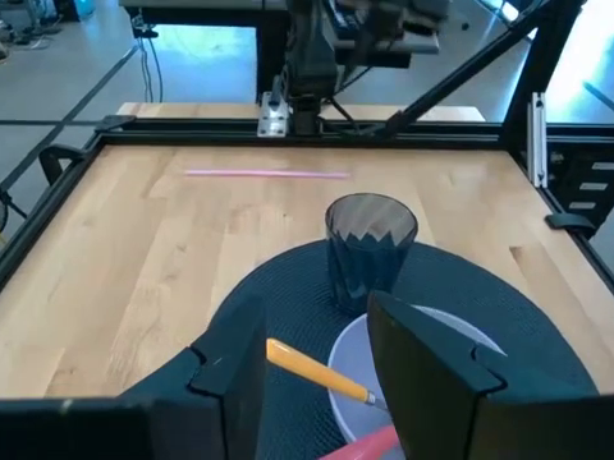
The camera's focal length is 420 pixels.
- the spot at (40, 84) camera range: 301 centimetres
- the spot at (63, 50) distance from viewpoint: 356 centimetres
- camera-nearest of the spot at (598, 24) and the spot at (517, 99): the spot at (517, 99)
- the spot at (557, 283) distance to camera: 51 centimetres
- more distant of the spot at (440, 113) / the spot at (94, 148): the spot at (440, 113)
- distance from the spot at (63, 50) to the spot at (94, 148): 372 centimetres
